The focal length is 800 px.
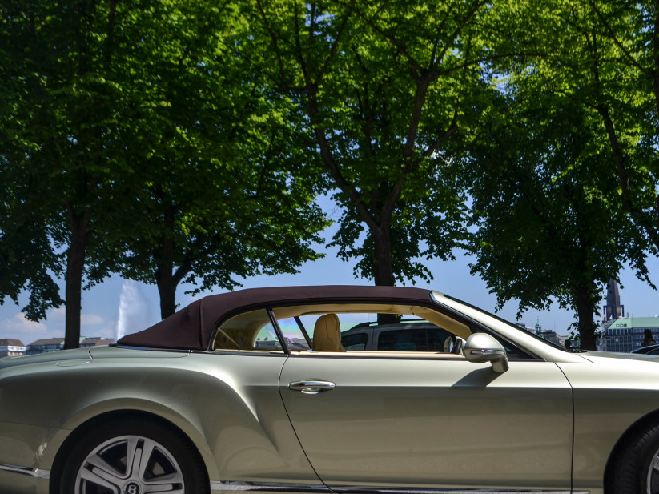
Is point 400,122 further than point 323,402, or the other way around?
point 400,122

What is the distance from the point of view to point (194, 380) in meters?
4.38

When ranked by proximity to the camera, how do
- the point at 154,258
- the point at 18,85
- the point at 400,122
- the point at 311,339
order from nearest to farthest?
the point at 311,339, the point at 18,85, the point at 400,122, the point at 154,258

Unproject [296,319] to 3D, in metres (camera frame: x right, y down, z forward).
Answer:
(-0.21, 0.47, 5.17)

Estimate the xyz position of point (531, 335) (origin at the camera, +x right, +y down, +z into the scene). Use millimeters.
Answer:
(1164, 508, 4562)

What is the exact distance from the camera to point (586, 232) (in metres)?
29.6

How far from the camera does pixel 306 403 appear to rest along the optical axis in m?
4.28

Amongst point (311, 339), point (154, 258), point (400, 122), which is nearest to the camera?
point (311, 339)

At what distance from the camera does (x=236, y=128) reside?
2163cm

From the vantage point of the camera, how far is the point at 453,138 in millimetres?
22614

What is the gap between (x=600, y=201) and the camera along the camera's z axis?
28586mm

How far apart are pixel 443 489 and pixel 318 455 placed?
68 cm

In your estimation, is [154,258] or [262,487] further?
[154,258]

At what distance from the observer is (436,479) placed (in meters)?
4.17

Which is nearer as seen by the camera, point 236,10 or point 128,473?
point 128,473

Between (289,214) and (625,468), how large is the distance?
77.8 feet

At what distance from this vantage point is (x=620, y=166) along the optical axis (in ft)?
66.5

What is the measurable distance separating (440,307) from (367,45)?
1578cm

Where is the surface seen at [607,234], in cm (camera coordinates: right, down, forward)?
(1006, -44, 2855)

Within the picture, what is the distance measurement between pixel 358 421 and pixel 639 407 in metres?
1.50

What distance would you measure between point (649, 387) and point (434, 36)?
1517 centimetres

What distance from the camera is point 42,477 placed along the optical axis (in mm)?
4378

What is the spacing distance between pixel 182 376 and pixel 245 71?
17.4 meters
